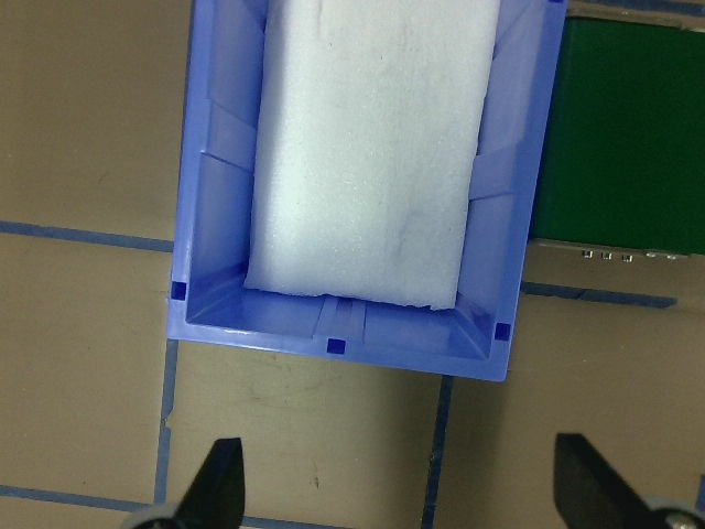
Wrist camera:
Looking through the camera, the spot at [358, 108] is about 15.3 inches away.
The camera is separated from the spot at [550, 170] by 13.8 inches.
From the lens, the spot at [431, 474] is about 17.7 inches away.
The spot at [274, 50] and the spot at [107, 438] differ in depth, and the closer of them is the spot at [274, 50].
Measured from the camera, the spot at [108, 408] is 17.6 inches away.
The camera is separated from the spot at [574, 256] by 16.9 inches.
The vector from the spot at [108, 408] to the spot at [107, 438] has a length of 1.1 inches.
